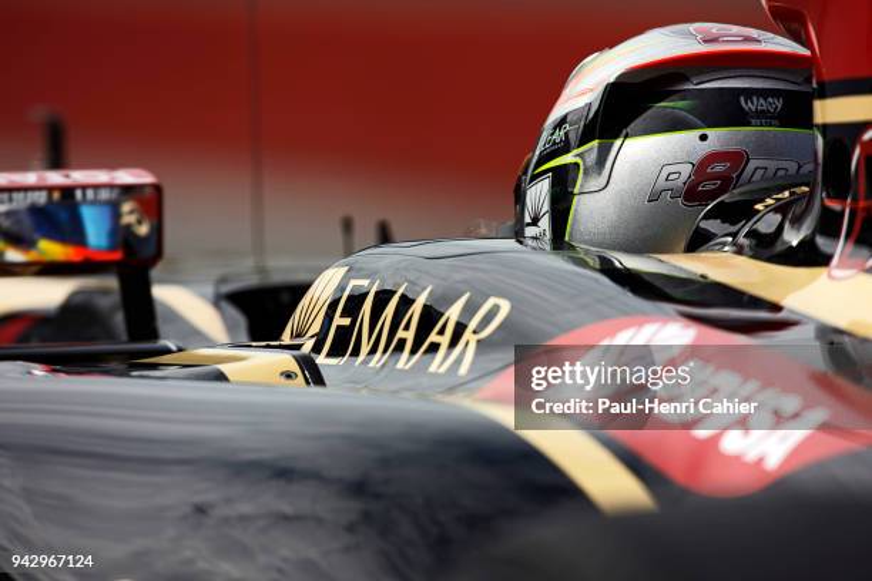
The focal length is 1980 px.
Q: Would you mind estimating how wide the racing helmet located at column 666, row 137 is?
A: About 0.7 feet, judging by the image.
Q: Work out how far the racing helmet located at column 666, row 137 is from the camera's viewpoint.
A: That's 6.0 feet.
